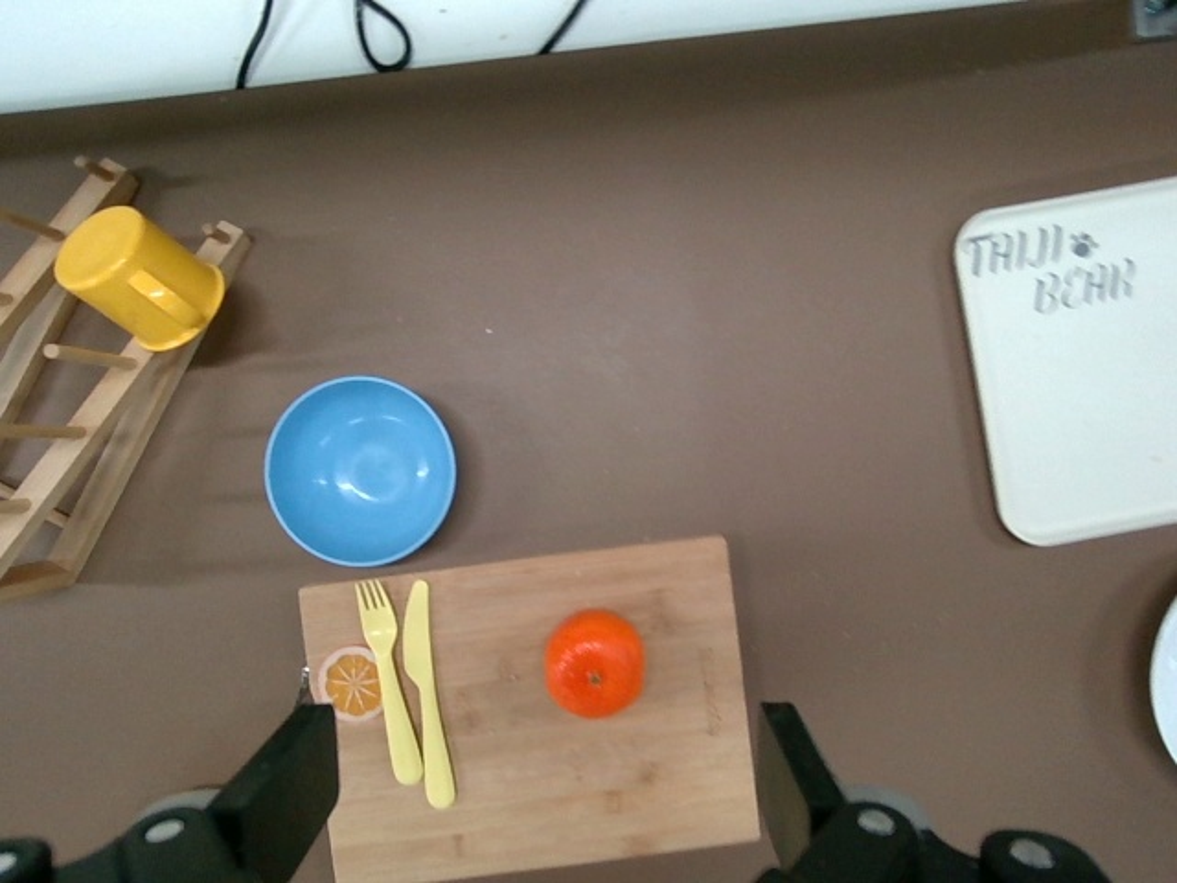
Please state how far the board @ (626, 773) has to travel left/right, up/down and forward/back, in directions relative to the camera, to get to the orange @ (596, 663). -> 2.3 cm to the left, 10.3 cm up and 5.8 cm back
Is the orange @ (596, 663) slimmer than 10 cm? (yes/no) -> yes
